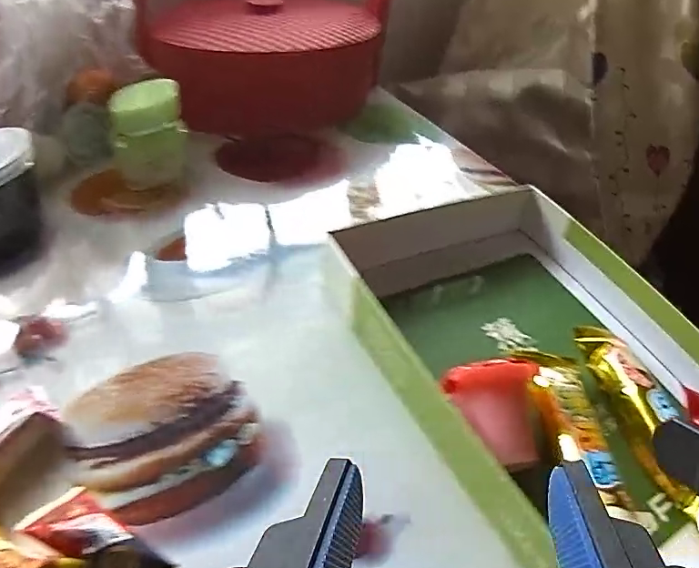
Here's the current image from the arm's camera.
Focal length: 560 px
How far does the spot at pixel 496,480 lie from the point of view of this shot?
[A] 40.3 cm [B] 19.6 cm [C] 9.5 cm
[B] 19.6 cm
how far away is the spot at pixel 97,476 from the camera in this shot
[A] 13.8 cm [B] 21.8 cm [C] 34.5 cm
[B] 21.8 cm
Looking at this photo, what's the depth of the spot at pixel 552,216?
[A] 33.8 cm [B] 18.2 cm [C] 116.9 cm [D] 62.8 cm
[A] 33.8 cm
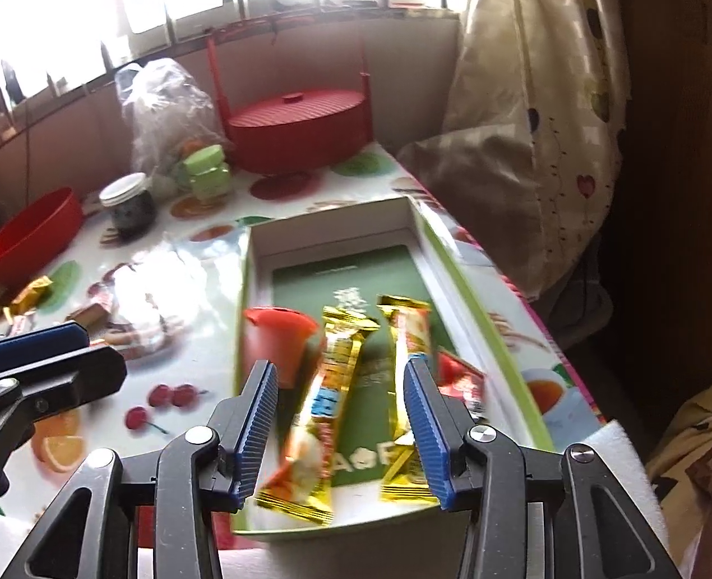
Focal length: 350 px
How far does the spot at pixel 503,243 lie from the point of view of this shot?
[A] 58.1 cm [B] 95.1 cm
[A] 58.1 cm
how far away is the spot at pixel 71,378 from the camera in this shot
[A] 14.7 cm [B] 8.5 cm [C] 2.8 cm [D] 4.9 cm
[B] 8.5 cm
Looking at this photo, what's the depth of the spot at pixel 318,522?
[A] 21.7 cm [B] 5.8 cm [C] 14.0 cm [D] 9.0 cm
[C] 14.0 cm
